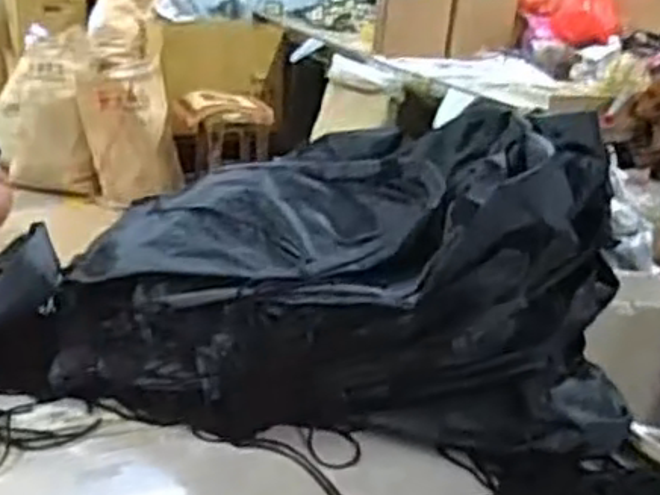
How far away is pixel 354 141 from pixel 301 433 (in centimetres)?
44.6

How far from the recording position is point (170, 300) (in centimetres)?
91.8

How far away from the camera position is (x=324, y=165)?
111.0 centimetres

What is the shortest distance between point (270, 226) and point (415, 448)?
31.5 cm

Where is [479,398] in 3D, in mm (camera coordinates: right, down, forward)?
(144, 147, 852)

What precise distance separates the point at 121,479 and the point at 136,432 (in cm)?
8.4

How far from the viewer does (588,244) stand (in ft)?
3.214

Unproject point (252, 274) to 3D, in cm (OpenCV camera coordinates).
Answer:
(-8.1, 3.0, 94.0)

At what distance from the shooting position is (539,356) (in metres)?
0.913

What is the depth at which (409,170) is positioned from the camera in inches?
41.32

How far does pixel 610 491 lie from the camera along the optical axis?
2.467ft

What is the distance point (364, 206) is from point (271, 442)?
338 millimetres

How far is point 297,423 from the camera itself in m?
0.874

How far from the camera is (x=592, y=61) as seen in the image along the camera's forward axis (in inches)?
109.89

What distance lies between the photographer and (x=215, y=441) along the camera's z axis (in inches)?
33.80

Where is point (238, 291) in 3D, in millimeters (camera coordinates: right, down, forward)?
(-89, 44, 879)
